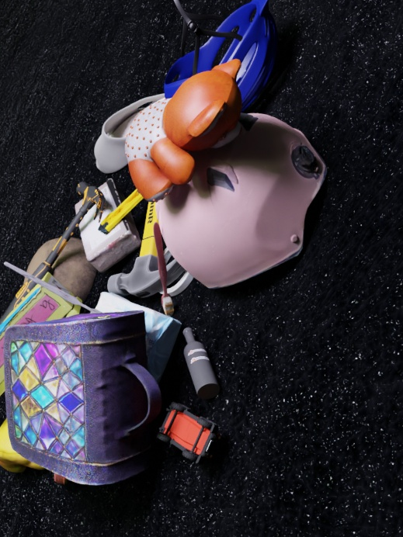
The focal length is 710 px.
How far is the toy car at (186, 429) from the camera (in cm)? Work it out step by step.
Opposite edges: (164, 419), (210, 446)
Actual size ≈ 6.5 cm
Apparent size = √((210 - 164)² + (446 - 419)²) = 53 px
Depth = focal length × actual size / apparent size = 710 × 6.5 / 53 = 87.1 cm
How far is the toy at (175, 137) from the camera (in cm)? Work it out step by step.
Opposite edges: (128, 170), (240, 92)
Actual size ≈ 16.5 cm
Apparent size = √((240 - 128)² + (170 - 92)²) = 136 px
Depth = focal length × actual size / apparent size = 710 × 16.5 / 136 = 86.1 cm
